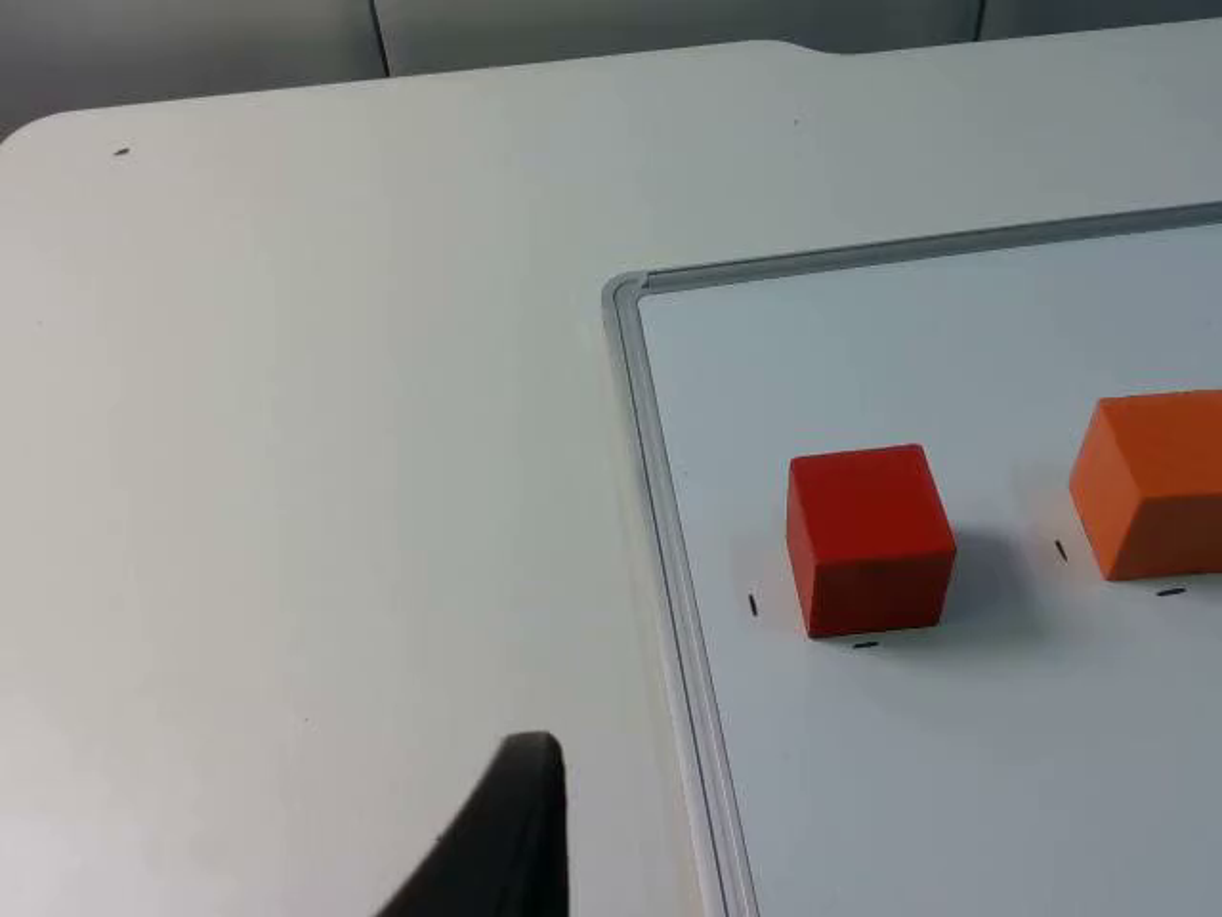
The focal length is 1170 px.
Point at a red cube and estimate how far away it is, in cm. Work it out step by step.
Location: (867, 530)
Opposite edges: (861, 452), (880, 628)
Span in the image = √((880 − 861)² + (628 − 452)²) = 177 px
True span ≈ 6.6 cm
Distance = focal length × true span / span in the image = 1170 × 6.6 / 177 = 43.6 cm
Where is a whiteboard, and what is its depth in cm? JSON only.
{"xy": [1012, 759], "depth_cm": 40.7}
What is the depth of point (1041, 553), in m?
0.463
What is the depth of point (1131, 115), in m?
0.671
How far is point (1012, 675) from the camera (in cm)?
42.9
